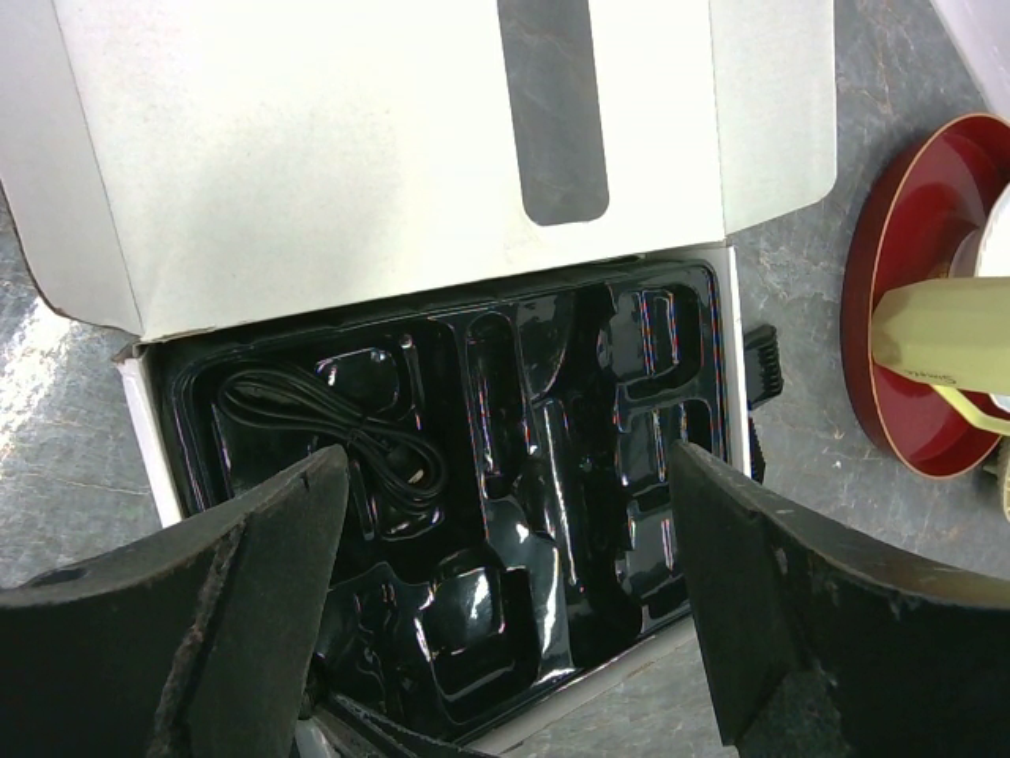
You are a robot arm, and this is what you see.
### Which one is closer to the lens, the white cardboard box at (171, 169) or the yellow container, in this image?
In this photo, of the white cardboard box at (171, 169) and the yellow container, the one closer to the camera is the white cardboard box.

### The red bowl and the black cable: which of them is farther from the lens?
Looking at the red bowl and the black cable, the one further back is the red bowl.

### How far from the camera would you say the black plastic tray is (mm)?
Measured from the camera, the black plastic tray is 294 mm away.

